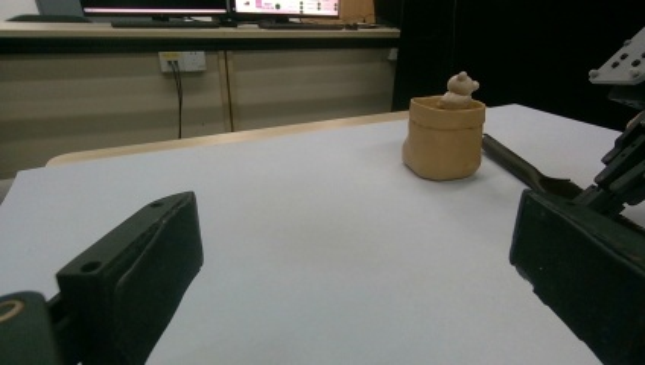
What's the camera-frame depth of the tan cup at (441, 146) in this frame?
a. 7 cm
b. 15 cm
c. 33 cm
c
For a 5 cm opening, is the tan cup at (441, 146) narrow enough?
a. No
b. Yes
a
